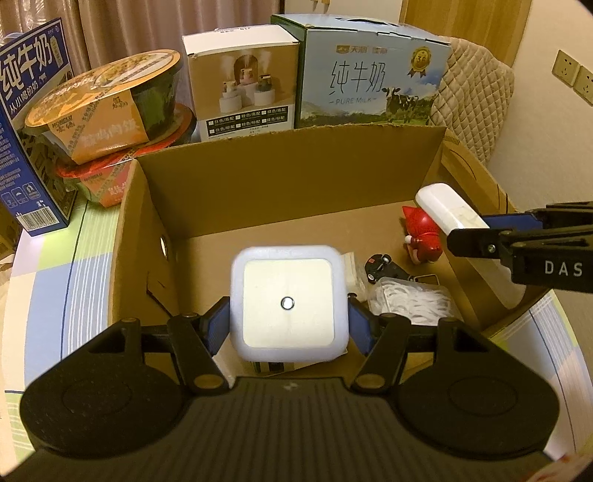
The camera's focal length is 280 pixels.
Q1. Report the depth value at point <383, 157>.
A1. Estimated at 11.1 inches.

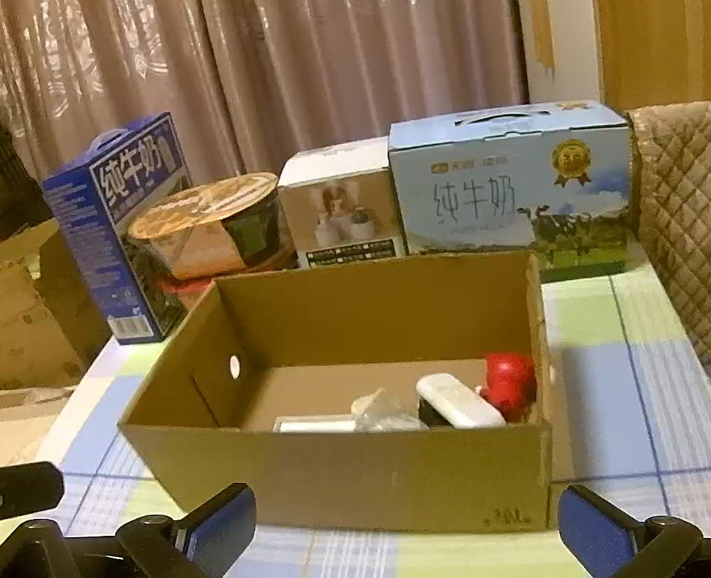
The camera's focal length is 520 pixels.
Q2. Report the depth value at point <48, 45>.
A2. Estimated at 58.0 inches.

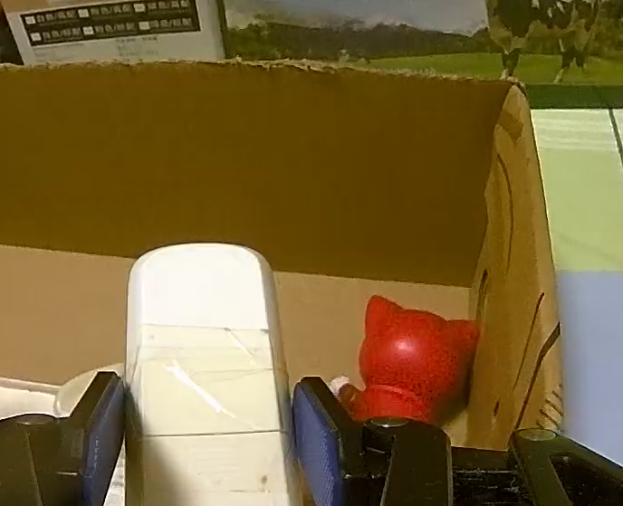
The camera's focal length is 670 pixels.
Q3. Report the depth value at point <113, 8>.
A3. Estimated at 14.1 inches.

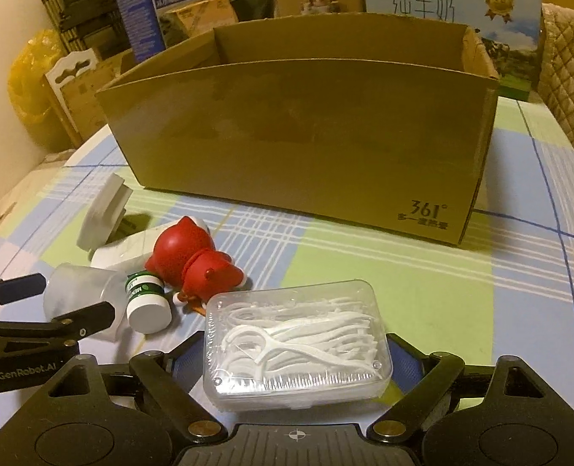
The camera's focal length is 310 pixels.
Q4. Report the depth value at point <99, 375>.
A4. Estimated at 2.7 inches.

